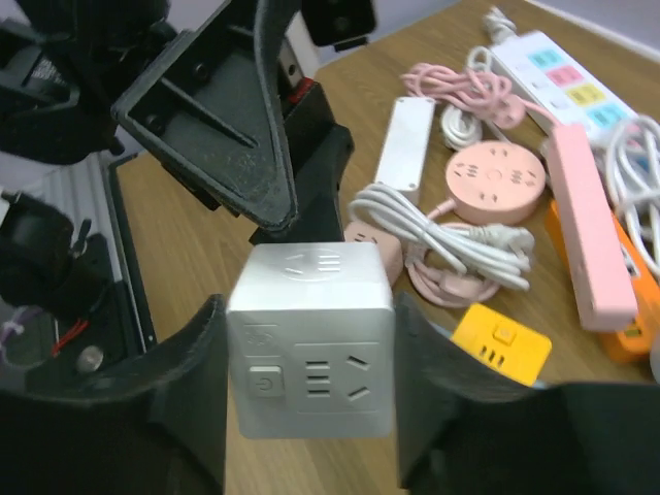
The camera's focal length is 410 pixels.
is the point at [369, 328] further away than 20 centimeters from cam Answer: No
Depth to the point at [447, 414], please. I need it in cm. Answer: 7.2 centimeters
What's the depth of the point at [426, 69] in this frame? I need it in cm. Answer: 50.3 centimeters
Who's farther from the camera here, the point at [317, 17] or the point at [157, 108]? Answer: The point at [317, 17]
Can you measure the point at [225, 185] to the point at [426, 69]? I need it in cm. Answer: 42.6 centimeters
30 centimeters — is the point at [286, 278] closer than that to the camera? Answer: Yes
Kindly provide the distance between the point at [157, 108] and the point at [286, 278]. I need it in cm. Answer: 9.3 centimeters
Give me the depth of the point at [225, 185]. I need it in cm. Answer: 16.2 centimeters
